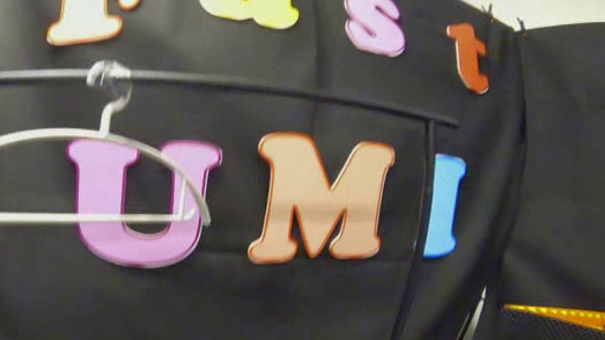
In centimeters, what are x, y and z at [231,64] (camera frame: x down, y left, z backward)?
(-23.2, 12.1, -67.9)

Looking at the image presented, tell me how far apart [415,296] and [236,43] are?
0.757m

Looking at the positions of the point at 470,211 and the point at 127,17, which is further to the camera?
the point at 470,211

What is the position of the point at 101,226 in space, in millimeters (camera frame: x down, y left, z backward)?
(114, 364, -593)

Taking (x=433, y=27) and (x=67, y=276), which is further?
(x=433, y=27)

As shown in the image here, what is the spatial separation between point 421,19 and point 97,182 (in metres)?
0.928

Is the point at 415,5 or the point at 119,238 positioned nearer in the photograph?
the point at 119,238

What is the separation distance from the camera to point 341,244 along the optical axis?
0.760 m

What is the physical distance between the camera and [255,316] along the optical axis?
2.327 feet

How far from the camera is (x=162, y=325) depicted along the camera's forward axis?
624mm

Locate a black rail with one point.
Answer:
(142, 79)

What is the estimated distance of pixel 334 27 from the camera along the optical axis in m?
0.781

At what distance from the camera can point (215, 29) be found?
67.6cm

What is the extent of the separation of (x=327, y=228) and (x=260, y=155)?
0.215 meters

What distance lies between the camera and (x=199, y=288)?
65.8cm

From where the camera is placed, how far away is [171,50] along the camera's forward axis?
2.113 ft

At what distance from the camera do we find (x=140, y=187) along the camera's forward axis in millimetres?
629

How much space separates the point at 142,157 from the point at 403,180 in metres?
0.574
